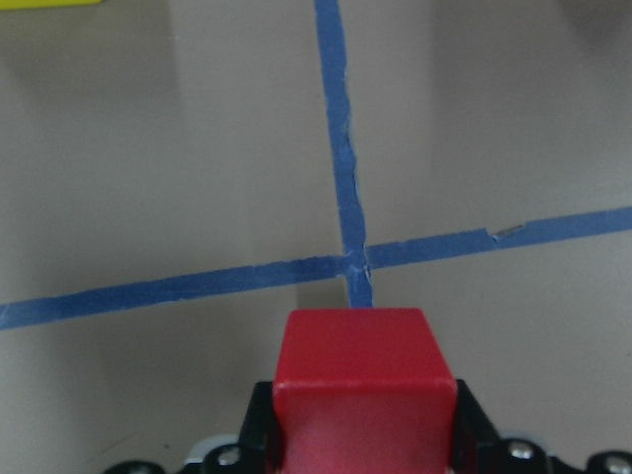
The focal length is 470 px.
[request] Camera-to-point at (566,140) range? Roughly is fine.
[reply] 7 inches.
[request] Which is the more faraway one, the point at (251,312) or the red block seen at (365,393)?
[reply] The point at (251,312).
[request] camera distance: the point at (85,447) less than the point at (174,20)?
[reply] Nope.
